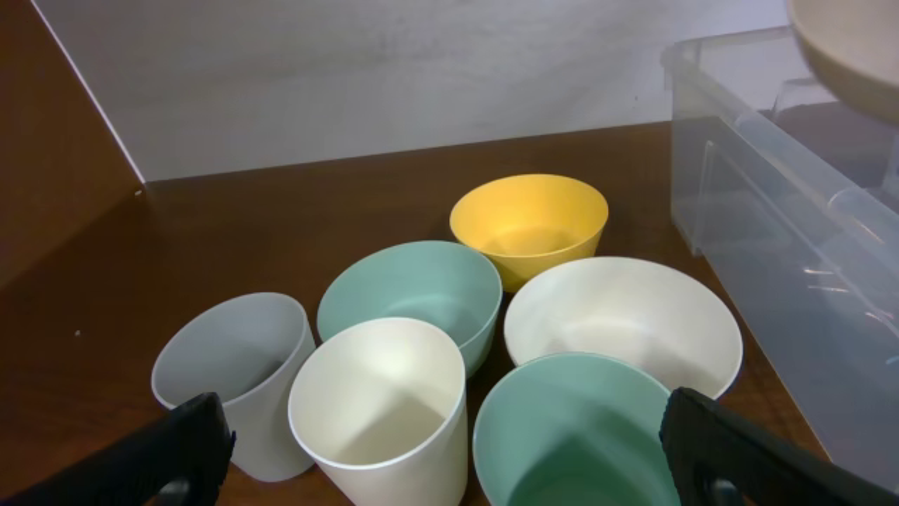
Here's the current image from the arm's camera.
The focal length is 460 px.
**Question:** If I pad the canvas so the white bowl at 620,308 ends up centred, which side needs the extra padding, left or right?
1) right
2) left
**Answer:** 1) right

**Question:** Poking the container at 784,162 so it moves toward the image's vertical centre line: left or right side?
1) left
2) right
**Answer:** 2) right

